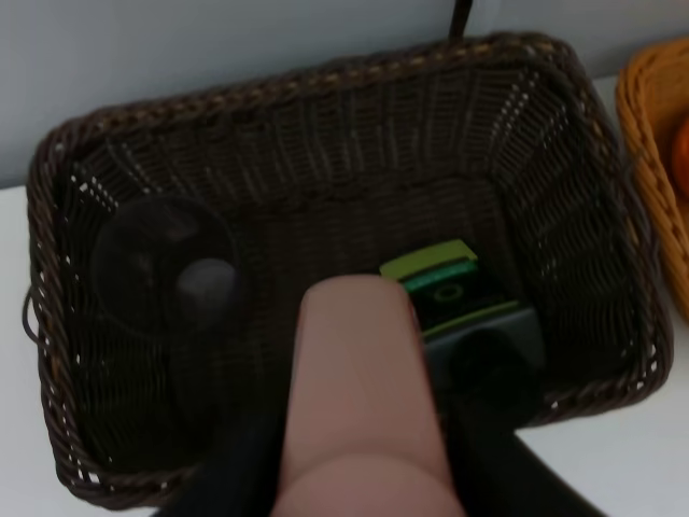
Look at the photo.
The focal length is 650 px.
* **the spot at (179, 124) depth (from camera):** 38 cm
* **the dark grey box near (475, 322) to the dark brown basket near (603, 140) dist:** 12 cm
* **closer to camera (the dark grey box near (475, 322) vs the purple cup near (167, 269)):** The dark grey box
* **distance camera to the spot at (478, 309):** 36 cm
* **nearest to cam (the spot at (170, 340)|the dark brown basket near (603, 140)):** The dark brown basket near (603, 140)
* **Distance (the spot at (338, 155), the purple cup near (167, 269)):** 14 cm
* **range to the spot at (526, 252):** 43 cm
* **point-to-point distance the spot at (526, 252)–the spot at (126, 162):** 26 cm
